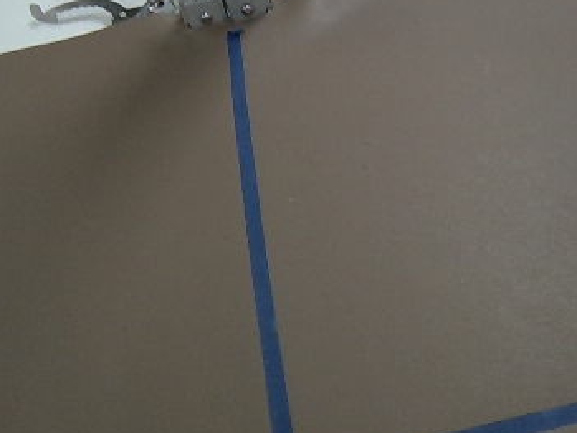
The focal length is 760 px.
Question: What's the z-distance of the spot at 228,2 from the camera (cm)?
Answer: 58.7 cm

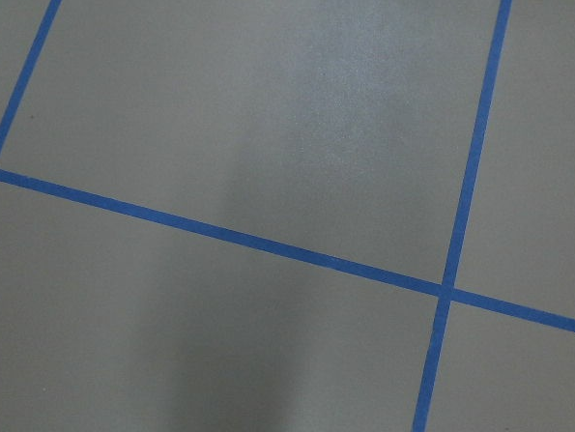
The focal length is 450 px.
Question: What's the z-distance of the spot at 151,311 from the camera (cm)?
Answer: 36.2 cm

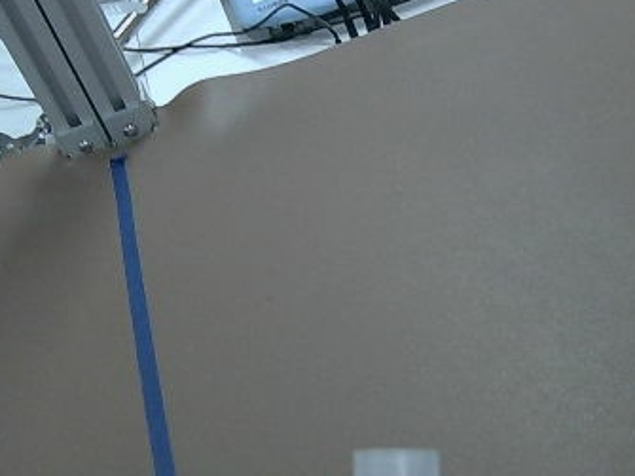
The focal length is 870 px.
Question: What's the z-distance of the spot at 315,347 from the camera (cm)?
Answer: 45.7 cm

